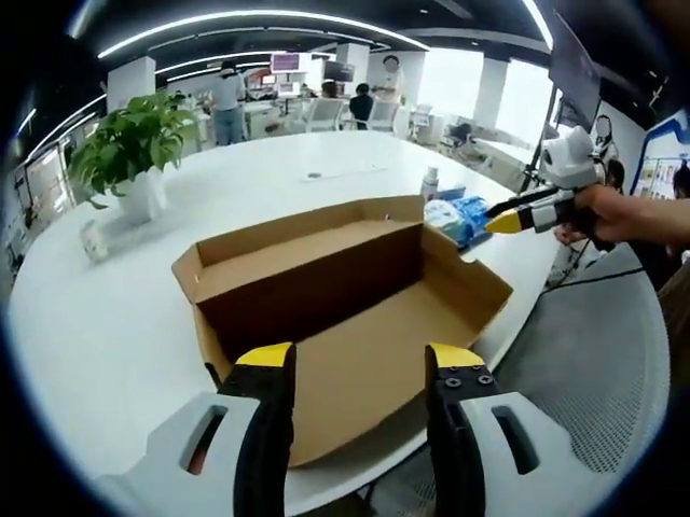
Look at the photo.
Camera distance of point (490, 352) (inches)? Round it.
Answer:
Somewhere near 10 inches.
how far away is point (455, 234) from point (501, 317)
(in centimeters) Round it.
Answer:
~16 centimeters
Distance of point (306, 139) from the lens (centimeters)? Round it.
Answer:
Roughly 96 centimeters from the viewpoint.
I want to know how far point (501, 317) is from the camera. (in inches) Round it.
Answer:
That's 11 inches.
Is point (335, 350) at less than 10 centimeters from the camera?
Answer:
No.
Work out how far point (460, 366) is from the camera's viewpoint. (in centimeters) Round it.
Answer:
Its depth is about 8 centimeters.
